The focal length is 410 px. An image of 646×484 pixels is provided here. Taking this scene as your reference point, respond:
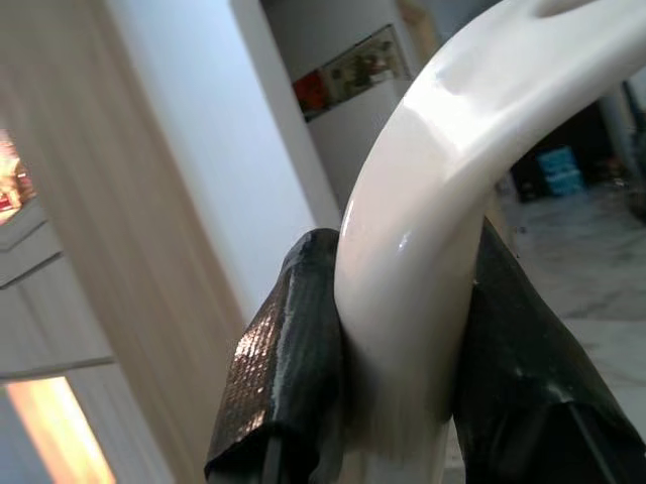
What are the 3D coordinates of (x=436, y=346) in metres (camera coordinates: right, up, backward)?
(0.017, -0.017, -0.062)

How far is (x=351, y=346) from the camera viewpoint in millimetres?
63

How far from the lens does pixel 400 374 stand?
6.4 cm

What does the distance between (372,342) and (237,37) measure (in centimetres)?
108.9

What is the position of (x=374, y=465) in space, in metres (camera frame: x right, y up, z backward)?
(0.009, -0.040, -0.071)

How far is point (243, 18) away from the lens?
3.334 feet

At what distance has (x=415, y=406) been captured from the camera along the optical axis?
0.066 m

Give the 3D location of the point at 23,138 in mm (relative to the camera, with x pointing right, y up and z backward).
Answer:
(-697, 226, -940)

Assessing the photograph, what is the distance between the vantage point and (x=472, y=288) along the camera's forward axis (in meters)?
0.064

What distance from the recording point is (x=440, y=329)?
0.061m

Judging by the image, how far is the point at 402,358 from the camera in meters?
0.062

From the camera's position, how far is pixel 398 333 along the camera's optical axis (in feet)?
0.198

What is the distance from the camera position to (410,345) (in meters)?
0.061
